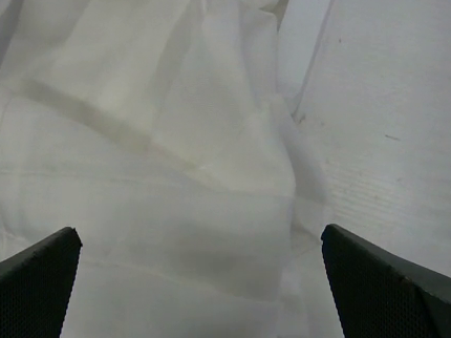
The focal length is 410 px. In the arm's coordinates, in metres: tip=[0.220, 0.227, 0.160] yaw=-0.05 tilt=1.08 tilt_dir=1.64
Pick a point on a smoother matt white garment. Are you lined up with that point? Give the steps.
Smoother matt white garment: pixel (134, 125)
Where the gripper would land if lowered straight down: (223, 232)
Error right in the image ≈ -0.077 m
Error up in the image ≈ 0.081 m
Image right, in the arm's axes = (cos(yaw), sin(yaw)) = (cos(-0.05), sin(-0.05)) = (0.999, -0.050)
Image up, in the arm's axes = (-sin(yaw), cos(yaw)) = (0.050, 0.999)
Move = error right · image right + error up · image up = -0.077 · (0.999, -0.050) + 0.081 · (0.050, 0.999) = (-0.073, 0.085) m
Goal = tip + move = (0.220, 0.227) + (-0.073, 0.085) = (0.147, 0.312) m
Length of the move = √((-0.073)² + 0.085²) = 0.112 m
Lined up (within 0.02 m)? 0.112 ≥ 0.02, so no
